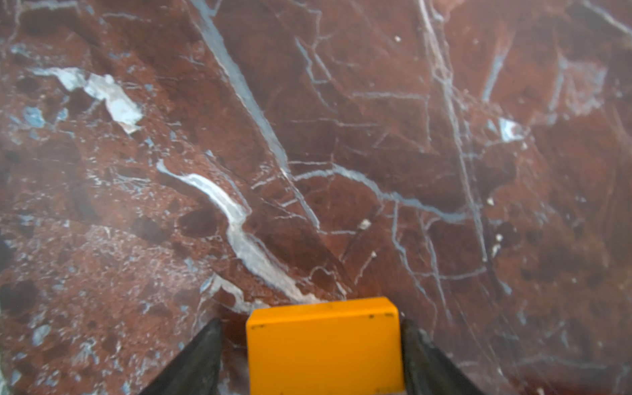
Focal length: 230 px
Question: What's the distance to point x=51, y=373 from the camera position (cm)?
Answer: approx. 9.2 cm

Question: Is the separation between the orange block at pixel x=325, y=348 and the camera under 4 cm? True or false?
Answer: false

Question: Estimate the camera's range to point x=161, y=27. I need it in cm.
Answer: approx. 10.6 cm

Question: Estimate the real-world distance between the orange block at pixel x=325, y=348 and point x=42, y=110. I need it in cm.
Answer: approx. 15.8 cm

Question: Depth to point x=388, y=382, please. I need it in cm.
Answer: approx. 8.3 cm

